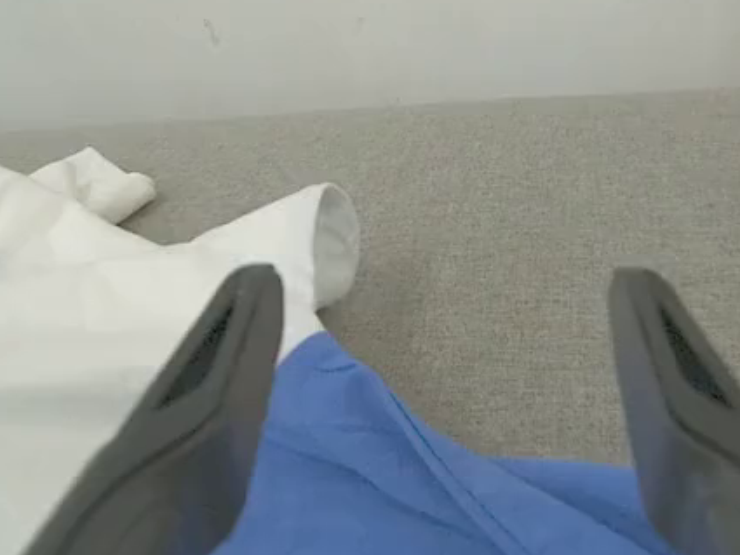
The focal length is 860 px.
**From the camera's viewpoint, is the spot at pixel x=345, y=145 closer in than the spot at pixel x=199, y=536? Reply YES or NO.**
NO.

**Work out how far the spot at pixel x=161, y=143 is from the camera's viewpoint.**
I'd estimate 0.467m.

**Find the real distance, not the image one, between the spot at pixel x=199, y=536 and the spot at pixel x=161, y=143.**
0.405m or so.

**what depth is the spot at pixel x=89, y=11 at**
About 0.599m.

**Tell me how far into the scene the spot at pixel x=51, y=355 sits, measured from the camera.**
Roughly 0.288m.

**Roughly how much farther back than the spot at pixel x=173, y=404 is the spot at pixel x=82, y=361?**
Approximately 0.195m.

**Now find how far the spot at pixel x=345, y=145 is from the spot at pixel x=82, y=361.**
Straight line: 0.182m.

